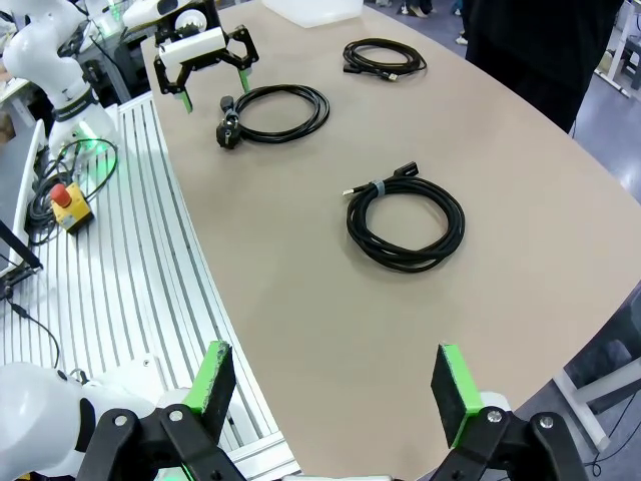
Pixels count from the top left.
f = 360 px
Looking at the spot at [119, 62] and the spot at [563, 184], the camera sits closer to the spot at [563, 184].
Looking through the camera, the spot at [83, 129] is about 29.7 inches away.
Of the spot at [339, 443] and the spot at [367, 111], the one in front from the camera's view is the spot at [339, 443].
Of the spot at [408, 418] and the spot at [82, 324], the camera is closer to the spot at [408, 418].
